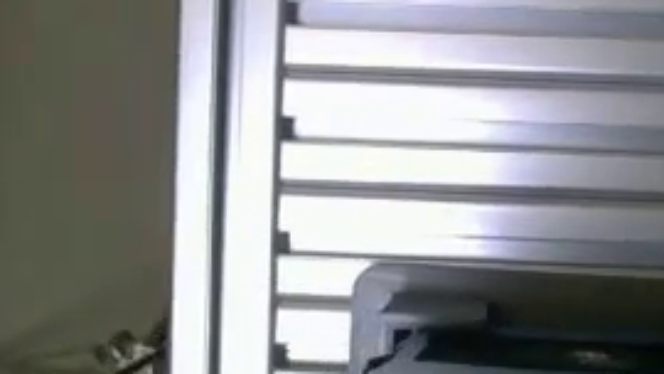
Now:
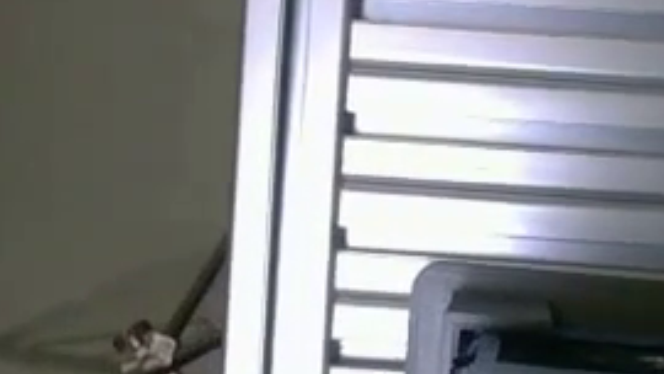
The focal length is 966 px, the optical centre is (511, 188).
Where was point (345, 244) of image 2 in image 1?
[287, 249]
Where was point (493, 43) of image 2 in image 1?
[426, 43]
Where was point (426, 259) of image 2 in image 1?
[370, 261]
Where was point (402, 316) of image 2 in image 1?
[345, 318]
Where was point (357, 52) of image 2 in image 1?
[293, 57]
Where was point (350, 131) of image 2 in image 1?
[288, 135]
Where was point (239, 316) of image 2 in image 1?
[183, 322]
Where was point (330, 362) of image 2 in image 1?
[275, 367]
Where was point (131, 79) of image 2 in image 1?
[111, 91]
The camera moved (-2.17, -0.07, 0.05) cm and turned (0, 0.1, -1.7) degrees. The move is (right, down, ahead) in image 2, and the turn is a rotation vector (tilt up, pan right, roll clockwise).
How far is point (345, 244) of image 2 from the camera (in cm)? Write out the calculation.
In image 1: (287, 249)
Lens distortion: small
Without the rotation = (287, 249) rotated by (0, -0.1, 1.7) degrees = (284, 242)
Disparity in x = 284 − 345 = -61 px
Pixels from centre = 284 − 511 = -227 px
Depth = (focal length × move right − pixels from centre × move ahead) / disparity = (966 × (-2.17) − (-227) × 0.05) / (-61) = (-2096.22 − (-11.35)) / (-61) = -2084.87 / (-61) = 34.2 cm
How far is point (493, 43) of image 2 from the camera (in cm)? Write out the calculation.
In image 1: (426, 43)
Lens distortion: small
Without the rotation = (426, 43) rotated by (0, -0.1, 1.7) degrees = (429, 40)
Disparity in x = 429 − 493 = -64 px
Pixels from centre = 429 − 511 = -82 px
Depth = (focal length × move right − pixels from centre × move ahead) / disparity = (966 × (-2.17) − (-82) × 0.05) / (-64) = (-2096.22 − (-4.1)) / (-64) = -2092.12 / (-64) = 32.7 cm
